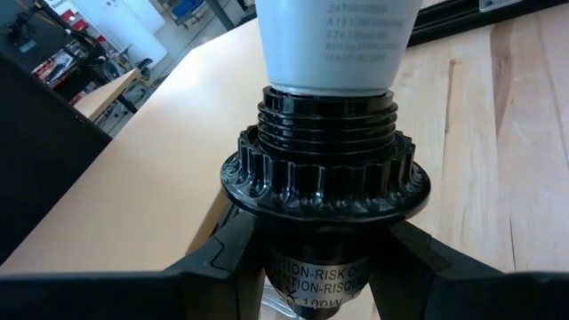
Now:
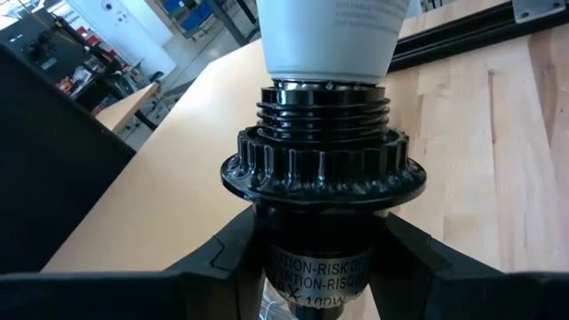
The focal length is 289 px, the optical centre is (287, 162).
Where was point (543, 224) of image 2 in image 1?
[481, 216]
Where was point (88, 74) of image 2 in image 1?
[69, 58]
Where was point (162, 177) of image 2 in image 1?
[133, 164]
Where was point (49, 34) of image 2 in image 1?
[27, 15]
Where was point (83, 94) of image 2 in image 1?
[65, 79]
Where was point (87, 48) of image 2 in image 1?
[68, 31]
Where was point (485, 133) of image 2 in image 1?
[440, 123]
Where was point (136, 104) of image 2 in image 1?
[117, 90]
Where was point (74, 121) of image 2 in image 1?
[45, 105]
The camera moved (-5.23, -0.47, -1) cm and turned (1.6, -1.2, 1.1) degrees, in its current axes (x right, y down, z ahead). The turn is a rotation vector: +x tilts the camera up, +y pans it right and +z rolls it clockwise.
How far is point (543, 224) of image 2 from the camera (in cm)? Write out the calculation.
Same point in image 1: (481, 216)
Lens distortion: small
With the camera's turn undone = (481, 216) rotated by (-1.6, 1.2, -1.1) degrees = (492, 221)
Parallax in x = 492 - 543 = -51 px
Pixels from centre = 492 - 287 = 205 px
Depth = (focal length * move right - pixels from centre * move ahead) / parallax = (289 * (-5.23) - 205 * (-1)) / (-51) = (-1511.47 - (-205)) / (-51) = -1306.47 / (-51) = 25.6 cm
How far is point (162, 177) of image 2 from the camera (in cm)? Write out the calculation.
Same point in image 1: (133, 164)
Lens distortion: small
With the camera's turn undone = (133, 164) rotated by (-1.6, 1.2, -1.1) degrees = (141, 175)
Parallax in x = 141 - 162 = -21 px
Pixels from centre = 141 - 287 = -146 px
Depth = (focal length * move right - pixels from centre * move ahead) / parallax = (289 * (-5.23) - (-146) * (-1)) / (-21) = (-1511.47 - 146) / (-21) = -1657.47 / (-21) = 78.9 cm
